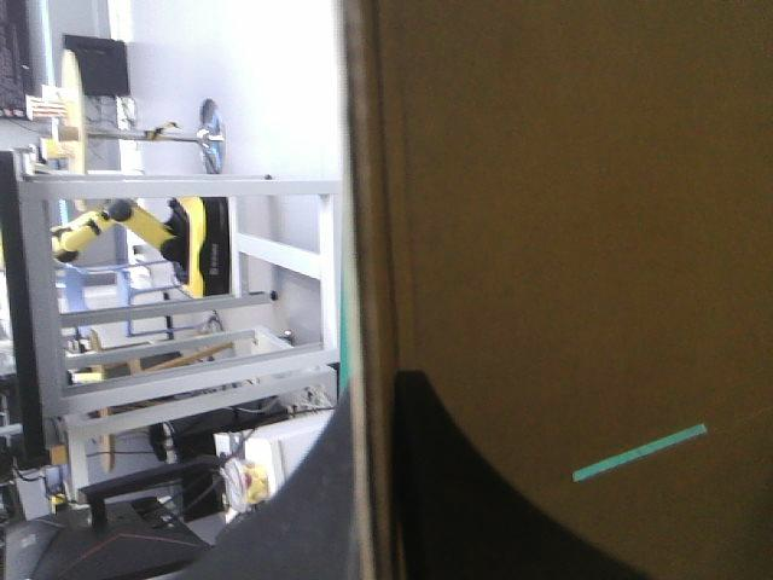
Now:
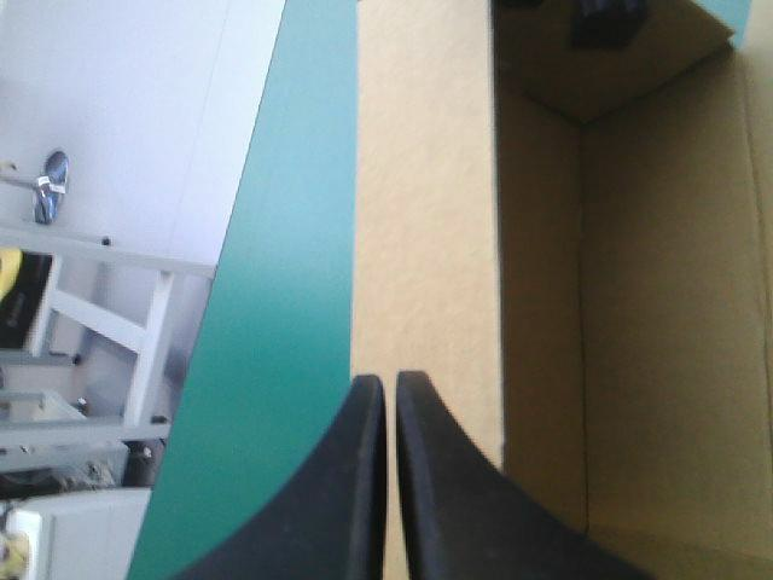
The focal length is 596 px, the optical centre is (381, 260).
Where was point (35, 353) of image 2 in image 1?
[237, 295]
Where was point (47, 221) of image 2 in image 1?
[216, 171]
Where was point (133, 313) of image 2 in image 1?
[307, 243]
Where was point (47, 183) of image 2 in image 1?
[206, 133]
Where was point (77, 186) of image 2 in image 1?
[232, 131]
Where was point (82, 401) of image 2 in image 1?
[288, 333]
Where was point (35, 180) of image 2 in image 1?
[196, 134]
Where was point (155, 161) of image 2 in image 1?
[291, 89]
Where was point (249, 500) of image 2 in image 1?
hidden
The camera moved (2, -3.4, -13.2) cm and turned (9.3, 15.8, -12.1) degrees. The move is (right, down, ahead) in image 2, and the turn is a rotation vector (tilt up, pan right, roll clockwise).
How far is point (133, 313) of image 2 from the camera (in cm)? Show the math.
In image 1: (307, 243)
Lens distortion: small
Without the rotation = (307, 243) rotated by (-9.3, -15.8, 12.1) degrees = (124, 308)
Parallax in x = 124 - 133 = -9 px, too small to triangulate
Depth: about 248.0 cm
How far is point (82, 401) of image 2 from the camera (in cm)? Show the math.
In image 1: (288, 333)
Lens distortion: small
Without the rotation = (288, 333) rotated by (-9.3, -15.8, 12.1) degrees = (75, 403)
Parallax in x = 75 - 82 = -7 px, too small to triangulate
Depth: about 261.0 cm
